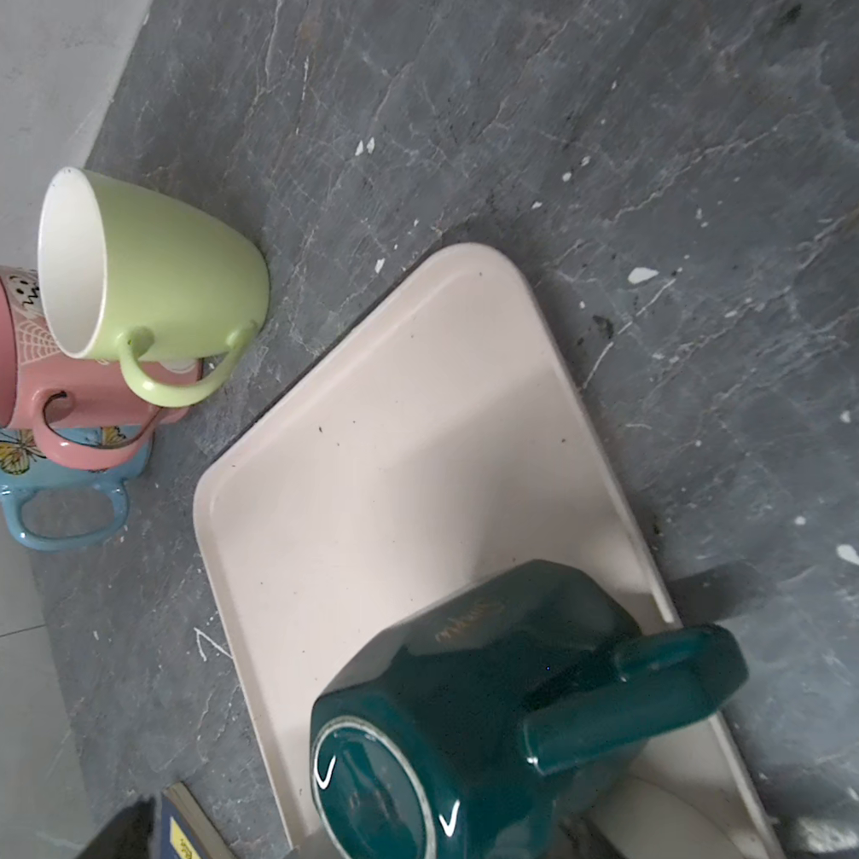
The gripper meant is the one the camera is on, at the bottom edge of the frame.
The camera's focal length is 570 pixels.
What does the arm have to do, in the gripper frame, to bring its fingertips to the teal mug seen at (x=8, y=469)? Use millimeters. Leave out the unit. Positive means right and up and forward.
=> (-233, -60, 285)
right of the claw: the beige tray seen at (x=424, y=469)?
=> yep
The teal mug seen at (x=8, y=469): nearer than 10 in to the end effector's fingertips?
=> nope
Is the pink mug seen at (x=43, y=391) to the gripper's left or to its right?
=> left
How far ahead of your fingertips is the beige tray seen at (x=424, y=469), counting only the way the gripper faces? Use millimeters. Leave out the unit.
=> 188
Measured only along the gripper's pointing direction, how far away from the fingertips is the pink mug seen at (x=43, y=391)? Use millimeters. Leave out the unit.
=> 247
